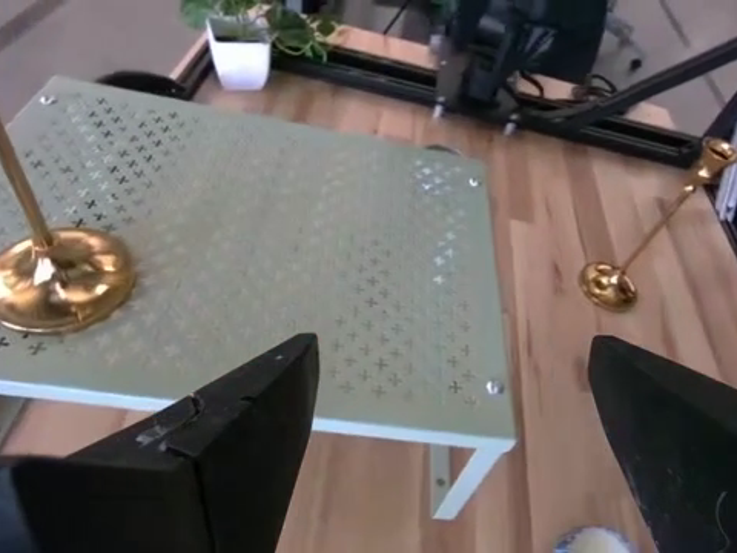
Suppose the thin gold stem at x=17, y=177 moved straight down the image without any sideways drift. Would it end up in the right half of the frame? no
Relative to the thin gold stem at x=17, y=177, is a rightward gripper move in the camera view a move away from or toward it? away from
Where should a robot be, right or left of the gold holder at x=59, y=278, to push it away from the side edge of the picture it's nearest? left
Which side border of the image, left or right, has less space between it and the gold holder at x=59, y=278? left
